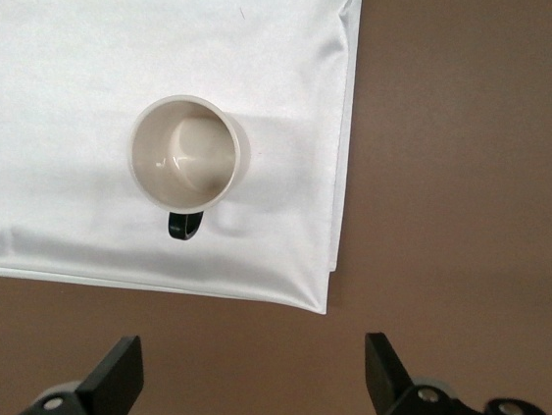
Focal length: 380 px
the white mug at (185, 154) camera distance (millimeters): 391
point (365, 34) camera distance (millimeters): 361
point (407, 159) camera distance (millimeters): 376
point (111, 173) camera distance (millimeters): 401
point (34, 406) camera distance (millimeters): 104
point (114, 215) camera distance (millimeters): 405
